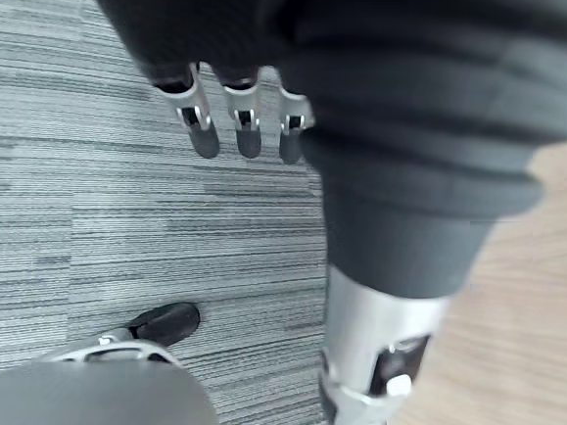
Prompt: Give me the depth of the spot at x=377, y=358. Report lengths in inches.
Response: 3.9 in

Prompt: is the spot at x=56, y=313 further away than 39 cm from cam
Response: Yes

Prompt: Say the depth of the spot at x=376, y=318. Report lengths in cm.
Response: 9.3 cm

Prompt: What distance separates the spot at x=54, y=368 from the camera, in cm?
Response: 20.5 cm

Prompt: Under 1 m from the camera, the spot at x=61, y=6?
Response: Yes

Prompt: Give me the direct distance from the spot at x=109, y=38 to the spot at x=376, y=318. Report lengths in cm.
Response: 78.5 cm

